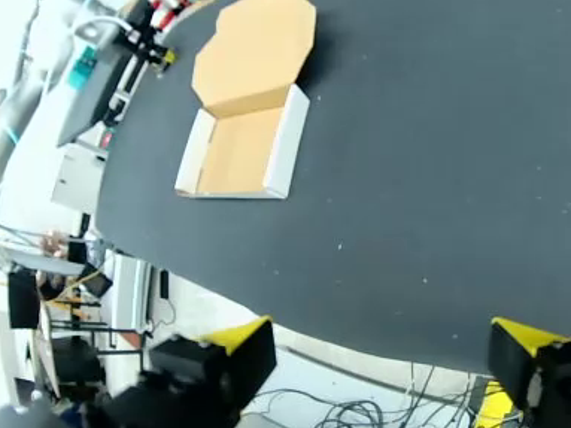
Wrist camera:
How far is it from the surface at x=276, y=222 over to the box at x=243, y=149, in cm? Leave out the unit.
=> 13.8
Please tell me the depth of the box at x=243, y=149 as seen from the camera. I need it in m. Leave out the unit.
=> 0.466
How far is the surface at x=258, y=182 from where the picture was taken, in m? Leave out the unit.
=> 0.429
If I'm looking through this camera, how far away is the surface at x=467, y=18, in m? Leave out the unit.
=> 0.304
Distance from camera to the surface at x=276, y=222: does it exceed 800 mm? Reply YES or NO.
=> NO
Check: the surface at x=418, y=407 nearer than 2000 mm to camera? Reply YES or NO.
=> YES
